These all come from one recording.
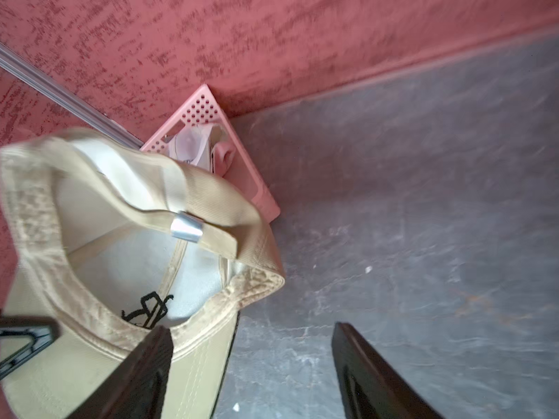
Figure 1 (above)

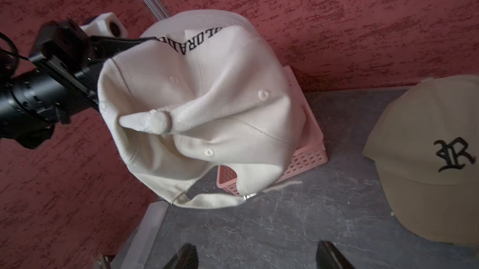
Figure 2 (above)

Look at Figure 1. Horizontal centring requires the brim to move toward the right.
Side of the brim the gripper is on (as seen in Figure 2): left
